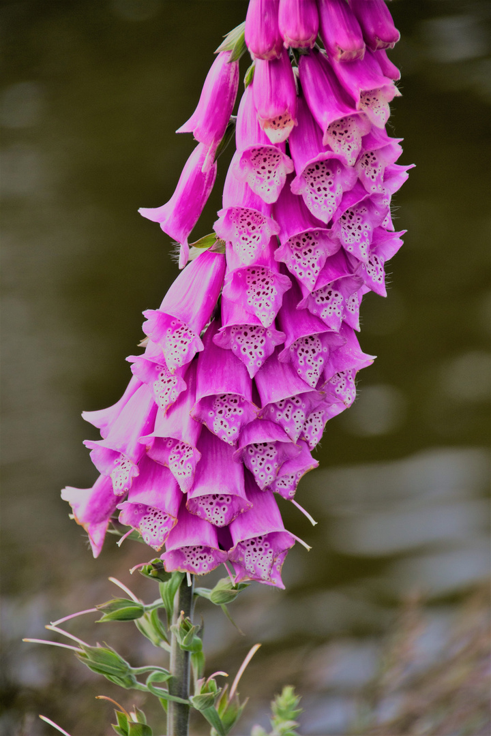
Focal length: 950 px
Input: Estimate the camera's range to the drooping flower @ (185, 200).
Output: 0.349 m
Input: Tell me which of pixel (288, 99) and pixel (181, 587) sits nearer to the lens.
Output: Pixel (288, 99)
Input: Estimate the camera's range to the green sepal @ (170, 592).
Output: 0.371 m
